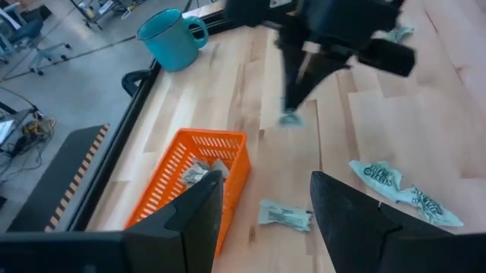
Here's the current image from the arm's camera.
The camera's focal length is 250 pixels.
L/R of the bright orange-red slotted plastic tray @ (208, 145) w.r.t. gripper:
left
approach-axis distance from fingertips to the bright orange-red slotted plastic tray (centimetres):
22.5
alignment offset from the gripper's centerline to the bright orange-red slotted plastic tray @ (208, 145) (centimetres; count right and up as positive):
-6.2, -7.1
